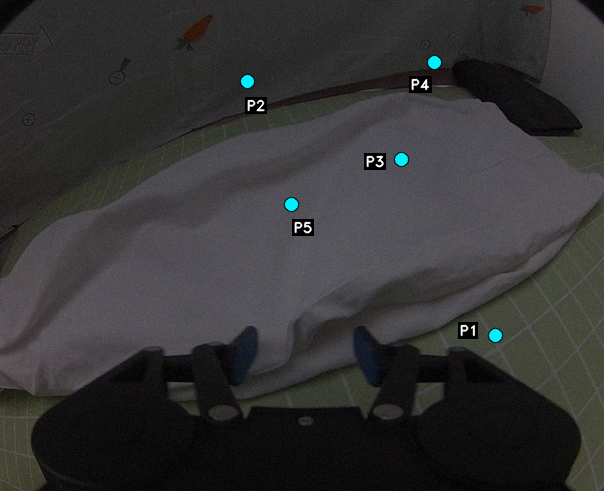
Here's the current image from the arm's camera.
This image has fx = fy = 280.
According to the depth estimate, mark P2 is 409 mm from the camera.
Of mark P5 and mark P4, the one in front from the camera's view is mark P5.
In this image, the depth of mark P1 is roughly 171 mm.
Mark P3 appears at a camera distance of 282 mm.
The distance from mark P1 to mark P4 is 578 mm.
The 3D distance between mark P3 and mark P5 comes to 134 mm.
